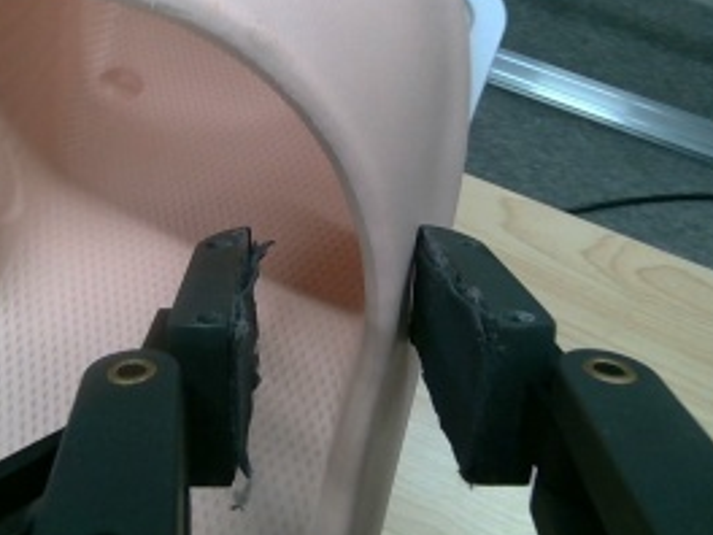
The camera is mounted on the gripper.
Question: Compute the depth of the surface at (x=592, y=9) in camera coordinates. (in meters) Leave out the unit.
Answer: 1.277

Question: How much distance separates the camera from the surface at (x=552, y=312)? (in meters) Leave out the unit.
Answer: 0.328

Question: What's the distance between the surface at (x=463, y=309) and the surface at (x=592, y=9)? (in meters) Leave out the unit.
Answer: 1.400

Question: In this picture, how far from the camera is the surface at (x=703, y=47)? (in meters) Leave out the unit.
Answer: 1.260

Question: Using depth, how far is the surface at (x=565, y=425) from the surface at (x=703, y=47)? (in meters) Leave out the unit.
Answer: 1.447

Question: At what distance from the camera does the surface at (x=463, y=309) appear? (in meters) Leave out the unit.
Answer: 0.083

